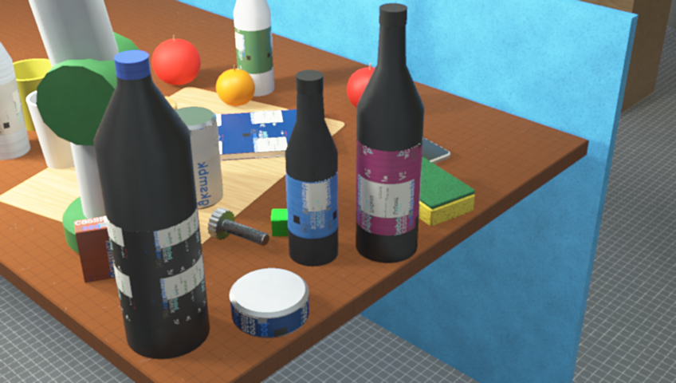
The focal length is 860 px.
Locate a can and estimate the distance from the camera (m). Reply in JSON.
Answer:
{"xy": [269, 303], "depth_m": 0.897}

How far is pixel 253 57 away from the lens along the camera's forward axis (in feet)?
4.605

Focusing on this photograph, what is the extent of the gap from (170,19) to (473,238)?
0.767 metres

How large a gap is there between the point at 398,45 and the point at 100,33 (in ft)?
1.054

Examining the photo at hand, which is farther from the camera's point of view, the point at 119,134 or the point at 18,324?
the point at 18,324

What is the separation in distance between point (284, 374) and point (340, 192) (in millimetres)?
733

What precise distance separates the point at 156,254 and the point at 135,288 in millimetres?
49

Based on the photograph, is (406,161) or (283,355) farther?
(406,161)

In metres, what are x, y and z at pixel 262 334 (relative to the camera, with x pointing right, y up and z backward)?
(-0.079, -0.150, -0.895)

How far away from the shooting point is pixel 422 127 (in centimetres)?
95.4

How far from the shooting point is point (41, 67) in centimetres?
134.7

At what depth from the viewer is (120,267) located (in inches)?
32.69

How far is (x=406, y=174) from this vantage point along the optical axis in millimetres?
963

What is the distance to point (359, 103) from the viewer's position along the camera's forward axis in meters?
0.952

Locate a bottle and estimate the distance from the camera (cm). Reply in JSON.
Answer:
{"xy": [312, 178], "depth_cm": 95.3}

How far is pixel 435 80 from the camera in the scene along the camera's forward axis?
1530mm

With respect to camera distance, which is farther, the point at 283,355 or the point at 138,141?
the point at 283,355

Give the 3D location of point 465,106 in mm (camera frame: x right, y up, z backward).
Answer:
(208, 139, -1399)

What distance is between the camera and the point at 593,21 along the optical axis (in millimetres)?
1275
